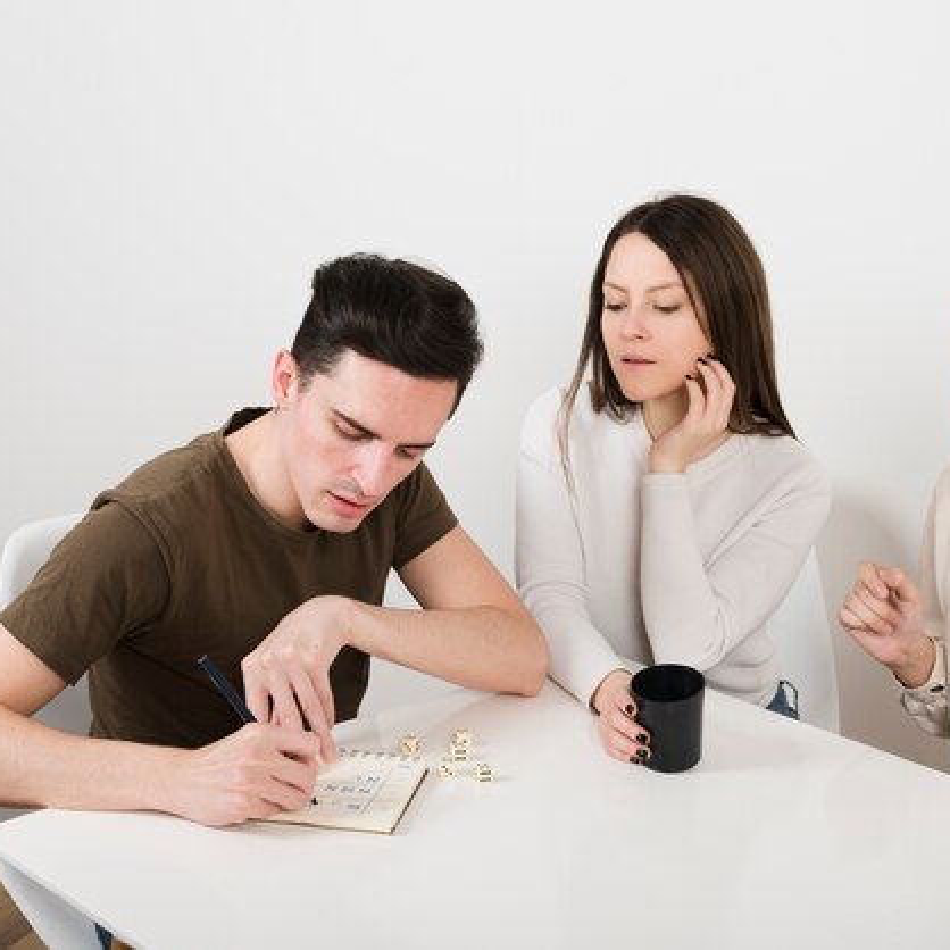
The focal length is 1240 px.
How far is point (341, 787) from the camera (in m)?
1.20
